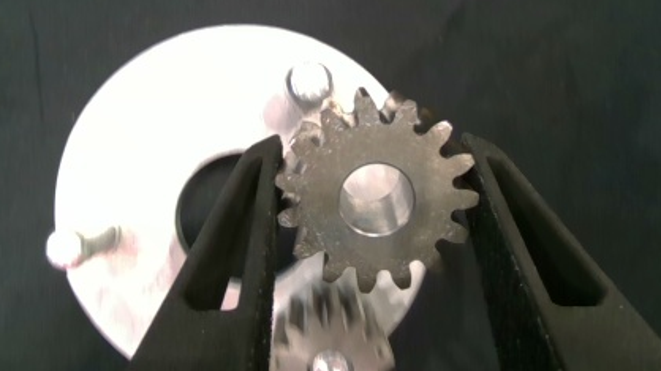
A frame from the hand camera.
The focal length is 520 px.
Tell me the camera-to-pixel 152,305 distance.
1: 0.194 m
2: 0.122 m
1
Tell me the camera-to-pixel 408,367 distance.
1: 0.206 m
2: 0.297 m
1
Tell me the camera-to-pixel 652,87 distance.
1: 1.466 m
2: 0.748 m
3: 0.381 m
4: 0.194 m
4
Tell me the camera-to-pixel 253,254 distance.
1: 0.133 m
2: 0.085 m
2
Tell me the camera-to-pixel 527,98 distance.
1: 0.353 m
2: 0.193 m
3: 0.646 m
2
